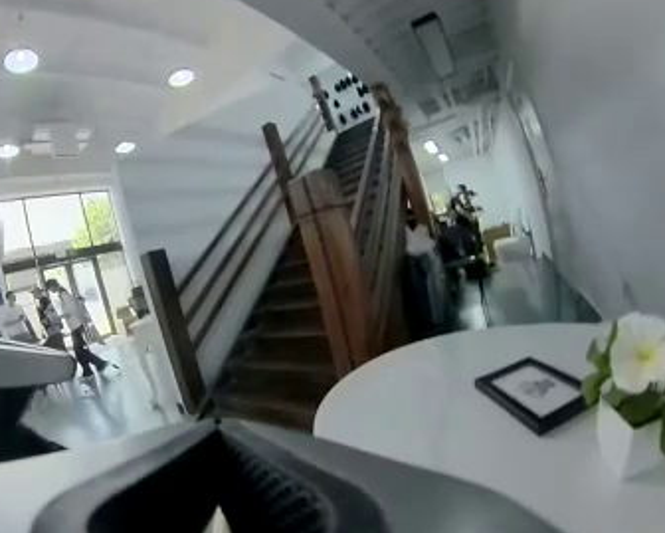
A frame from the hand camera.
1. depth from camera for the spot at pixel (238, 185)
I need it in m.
roughly 2.869 m
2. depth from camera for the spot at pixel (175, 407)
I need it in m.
roughly 2.188 m
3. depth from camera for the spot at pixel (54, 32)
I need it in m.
roughly 2.603 m
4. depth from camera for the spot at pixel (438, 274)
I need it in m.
roughly 2.517 m
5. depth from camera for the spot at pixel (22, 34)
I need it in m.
roughly 2.218 m
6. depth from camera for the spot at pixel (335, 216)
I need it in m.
roughly 1.141 m
